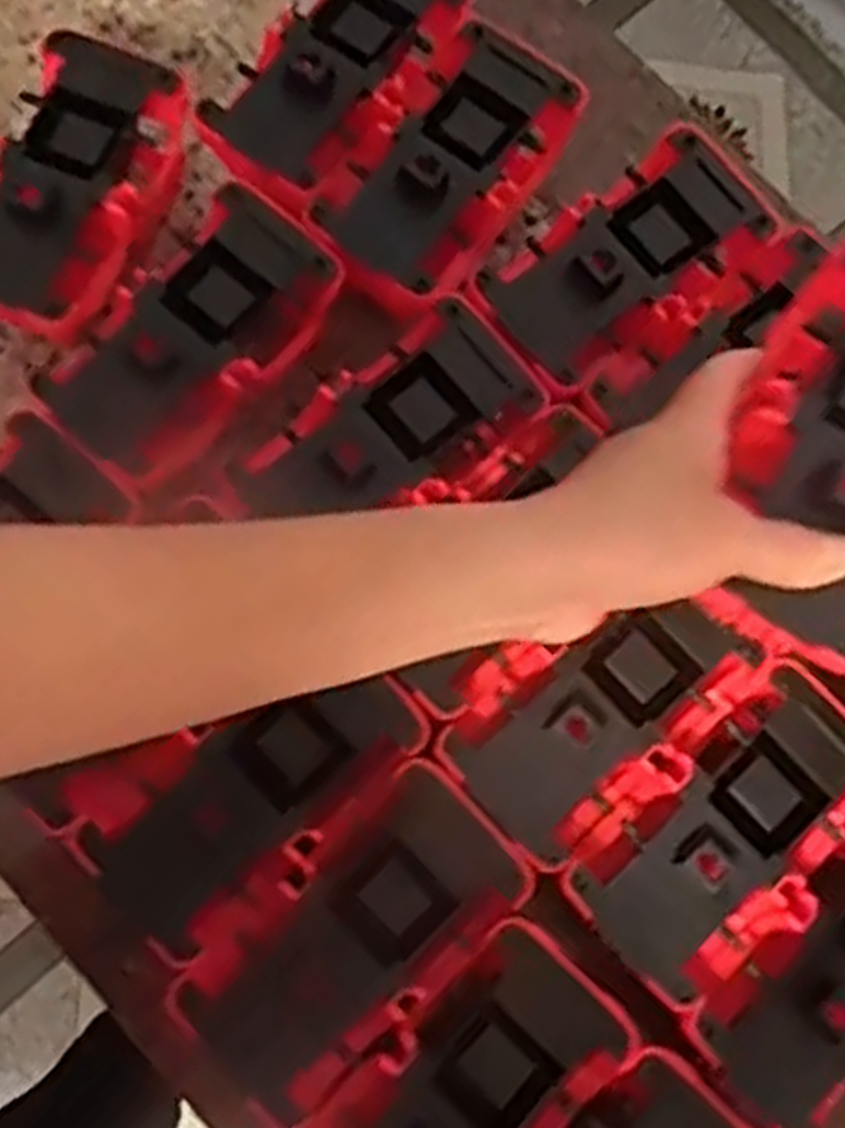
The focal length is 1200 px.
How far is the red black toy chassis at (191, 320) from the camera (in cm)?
59.9
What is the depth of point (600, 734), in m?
0.55
